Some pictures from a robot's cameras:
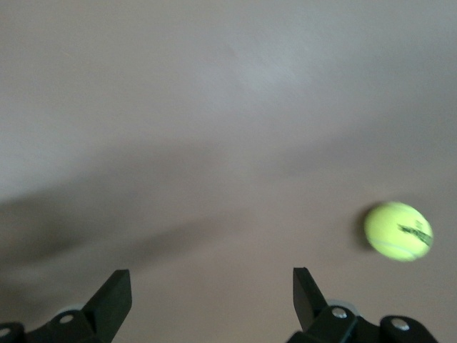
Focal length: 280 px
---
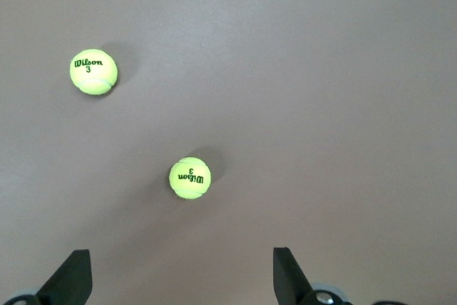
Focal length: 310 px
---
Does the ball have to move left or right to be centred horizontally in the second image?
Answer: Right.
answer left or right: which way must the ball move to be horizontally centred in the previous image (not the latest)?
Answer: Left.
